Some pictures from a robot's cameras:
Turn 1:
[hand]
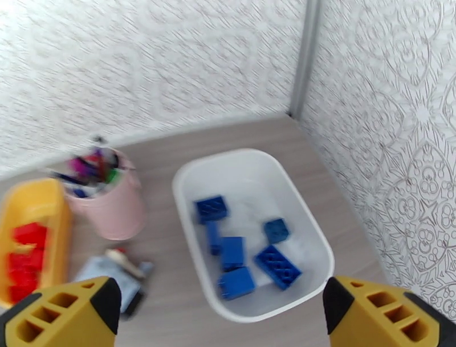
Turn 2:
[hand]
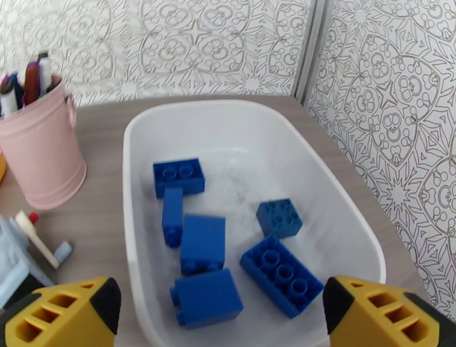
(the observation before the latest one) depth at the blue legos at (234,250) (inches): 12
